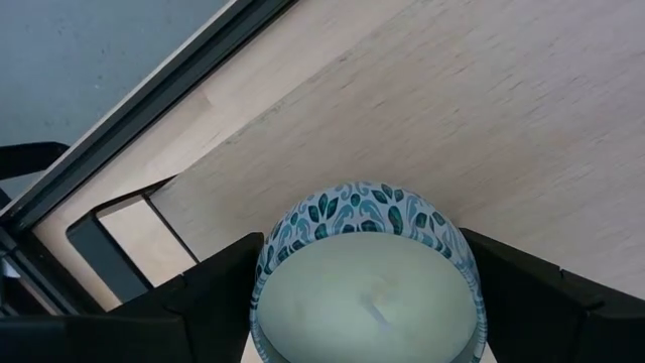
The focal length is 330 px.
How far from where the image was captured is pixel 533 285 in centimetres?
6.9

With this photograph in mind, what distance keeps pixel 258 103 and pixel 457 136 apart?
0.108 meters

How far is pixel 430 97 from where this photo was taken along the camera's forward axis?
0.124 meters

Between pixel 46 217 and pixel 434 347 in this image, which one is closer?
pixel 434 347

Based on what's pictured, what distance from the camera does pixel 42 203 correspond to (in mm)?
265

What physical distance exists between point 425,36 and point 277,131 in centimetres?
7.1

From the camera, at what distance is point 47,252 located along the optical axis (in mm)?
286

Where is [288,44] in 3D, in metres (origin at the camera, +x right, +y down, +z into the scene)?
(-0.019, -0.073, 0.169)

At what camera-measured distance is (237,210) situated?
0.153m

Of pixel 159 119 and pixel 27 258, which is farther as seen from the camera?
pixel 27 258

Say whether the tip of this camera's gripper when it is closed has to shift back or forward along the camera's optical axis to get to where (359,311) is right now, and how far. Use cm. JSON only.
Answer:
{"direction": "back", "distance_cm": 2.7}

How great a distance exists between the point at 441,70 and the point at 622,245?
0.089 m

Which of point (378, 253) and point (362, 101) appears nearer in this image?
point (378, 253)

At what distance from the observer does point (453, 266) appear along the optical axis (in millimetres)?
78

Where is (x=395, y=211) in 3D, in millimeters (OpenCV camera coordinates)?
(17, 6, 80)

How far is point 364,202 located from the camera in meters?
0.081

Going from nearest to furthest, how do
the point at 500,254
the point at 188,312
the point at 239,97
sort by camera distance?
the point at 188,312 → the point at 500,254 → the point at 239,97

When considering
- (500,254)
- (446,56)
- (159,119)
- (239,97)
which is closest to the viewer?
(500,254)

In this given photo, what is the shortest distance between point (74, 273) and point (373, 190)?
1.091 ft

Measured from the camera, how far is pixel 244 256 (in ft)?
0.286

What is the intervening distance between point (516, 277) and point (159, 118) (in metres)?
0.223

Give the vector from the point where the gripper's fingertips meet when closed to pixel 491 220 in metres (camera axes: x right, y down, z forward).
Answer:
(0.053, -0.006, 0.014)

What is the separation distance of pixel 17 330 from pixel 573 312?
83 mm

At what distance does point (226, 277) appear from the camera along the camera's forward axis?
0.251ft

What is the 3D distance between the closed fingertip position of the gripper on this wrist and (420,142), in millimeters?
49

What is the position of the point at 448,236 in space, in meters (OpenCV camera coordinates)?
(0.031, 0.013, 0.080)

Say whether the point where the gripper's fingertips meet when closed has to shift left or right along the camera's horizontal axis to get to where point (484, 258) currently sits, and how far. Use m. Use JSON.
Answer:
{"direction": "right", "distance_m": 0.032}
